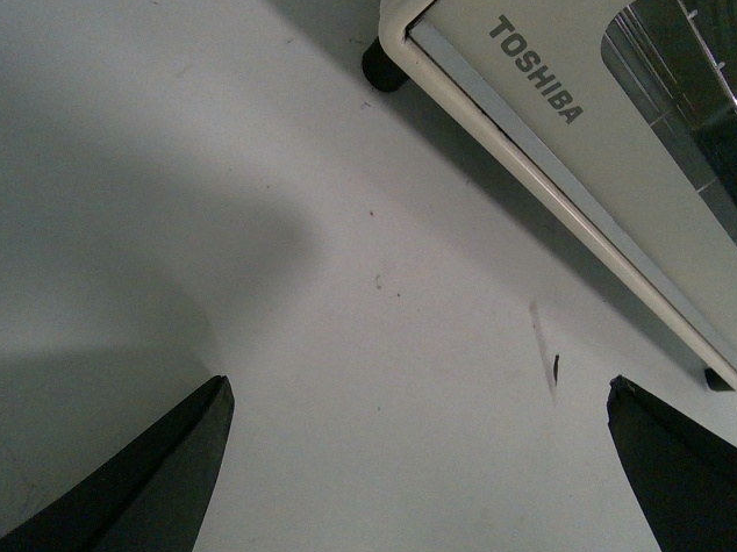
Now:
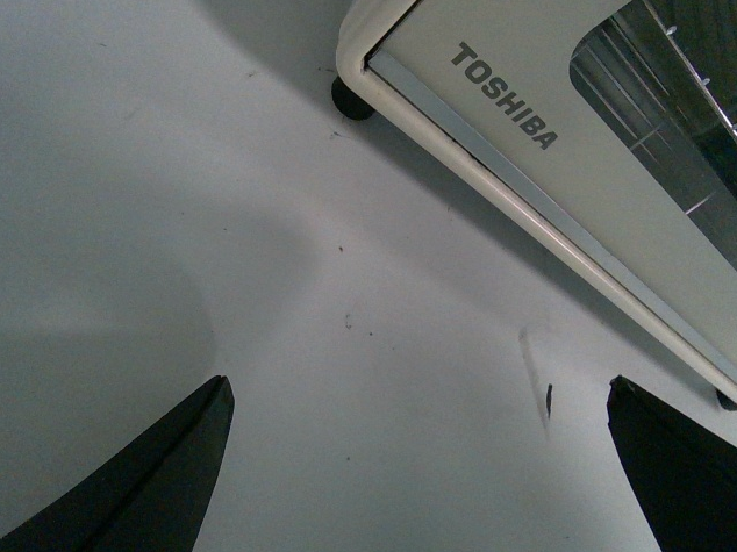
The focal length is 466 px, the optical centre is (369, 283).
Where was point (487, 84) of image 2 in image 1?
[521, 57]
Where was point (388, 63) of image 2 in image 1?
[429, 33]
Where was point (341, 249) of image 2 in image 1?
[371, 214]
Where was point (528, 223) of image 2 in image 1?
[547, 196]
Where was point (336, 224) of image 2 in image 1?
[366, 190]
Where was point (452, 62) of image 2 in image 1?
[490, 34]
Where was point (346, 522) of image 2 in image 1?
[375, 467]
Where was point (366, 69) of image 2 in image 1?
[407, 38]
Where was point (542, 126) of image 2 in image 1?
[569, 100]
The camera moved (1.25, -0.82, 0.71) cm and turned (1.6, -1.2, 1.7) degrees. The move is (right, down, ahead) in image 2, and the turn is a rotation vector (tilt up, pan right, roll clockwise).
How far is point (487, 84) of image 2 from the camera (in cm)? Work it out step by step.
Same point in image 1: (521, 57)
Lens distortion: small
With the camera's turn undone = (521, 57) rotated by (-1.6, 1.2, -1.7) degrees = (523, 67)
Shift in x = 523 - 487 = 36 px
Pixels from centre = 523 - 369 = 154 px
Depth = (focal length · move right - pixels from centre · move ahead) / shift = (466 · 1.25 - 154 · 0.71) / 36 = (582.5 - 109.34) / 36 = 473.16 / 36 = 13.1 cm
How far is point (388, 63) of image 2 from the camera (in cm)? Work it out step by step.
Same point in image 1: (429, 33)
Lens distortion: small
With the camera's turn undone = (429, 33) rotated by (-1.6, 1.2, -1.7) degrees = (431, 47)
Shift in x = 431 - 388 = 43 px
Pixels from centre = 431 - 369 = 62 px
Depth = (focal length · move right - pixels from centre · move ahead) / shift = (466 · 1.25 - 62 · 0.71) / 43 = (582.5 - 44.02) / 43 = 538.48 / 43 = 12.5 cm
